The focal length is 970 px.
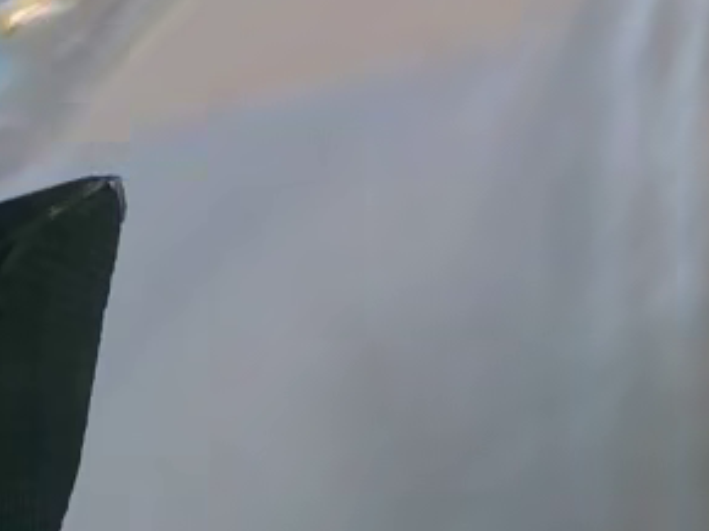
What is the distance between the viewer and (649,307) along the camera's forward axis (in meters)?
0.144

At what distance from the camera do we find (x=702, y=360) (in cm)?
13.3

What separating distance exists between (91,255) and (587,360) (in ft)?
0.255

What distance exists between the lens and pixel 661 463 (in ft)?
0.415

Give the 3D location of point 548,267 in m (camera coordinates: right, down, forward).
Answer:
(0.032, 0.000, 0.159)

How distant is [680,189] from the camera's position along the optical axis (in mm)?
155

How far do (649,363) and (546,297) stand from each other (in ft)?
0.074

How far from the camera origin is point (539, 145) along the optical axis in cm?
17.8

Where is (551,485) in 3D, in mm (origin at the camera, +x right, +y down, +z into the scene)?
(27, 29, 134)

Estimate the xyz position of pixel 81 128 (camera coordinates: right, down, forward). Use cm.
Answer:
(-8.8, -4.5, 31.0)

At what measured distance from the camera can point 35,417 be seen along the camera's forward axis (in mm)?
79

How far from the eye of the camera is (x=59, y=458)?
0.283 ft

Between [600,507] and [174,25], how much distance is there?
242mm

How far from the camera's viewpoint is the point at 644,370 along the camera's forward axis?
137 millimetres

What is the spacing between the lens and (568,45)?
0.630ft
